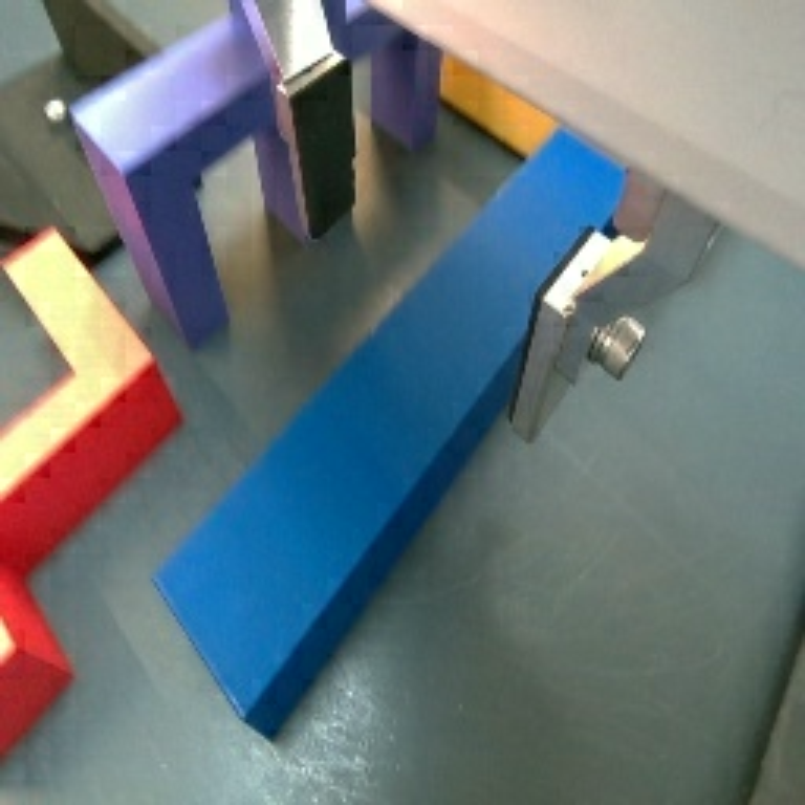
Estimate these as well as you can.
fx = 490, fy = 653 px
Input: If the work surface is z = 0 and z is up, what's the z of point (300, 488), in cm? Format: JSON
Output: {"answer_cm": 3.6}
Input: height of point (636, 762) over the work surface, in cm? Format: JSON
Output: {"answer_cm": 0.0}
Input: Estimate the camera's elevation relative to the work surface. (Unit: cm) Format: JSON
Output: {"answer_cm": 16.1}
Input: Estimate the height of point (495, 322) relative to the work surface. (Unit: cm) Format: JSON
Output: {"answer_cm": 3.6}
